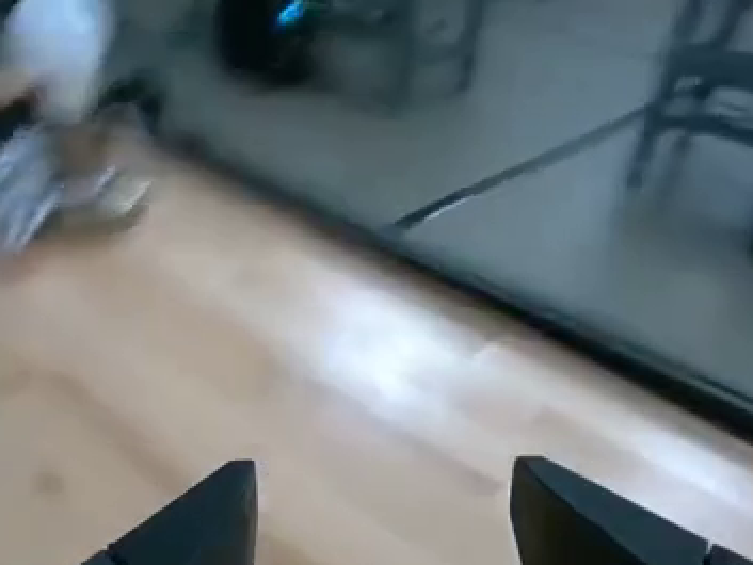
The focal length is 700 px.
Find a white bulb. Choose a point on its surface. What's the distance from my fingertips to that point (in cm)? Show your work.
Where the fingertips would meet: pixel (401, 497), depth: about 10.9 cm
White bulb: pixel (62, 45), depth: about 45.9 cm
Forward = object depth - fingertip depth = 45.9 - 10.9 = 35.0 cm
Right of the fingertips: about -19.0 cm
Down from the fingertips: about -23.9 cm
Straight-line distance = sqrt(forward^2 + right^2 + down^2) = sqrt(35.0^2 + (-19.0)^2 + (-23.9)^2) = 46.4 cm
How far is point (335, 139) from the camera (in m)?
3.000
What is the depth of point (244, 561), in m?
0.097
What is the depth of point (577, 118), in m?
3.363
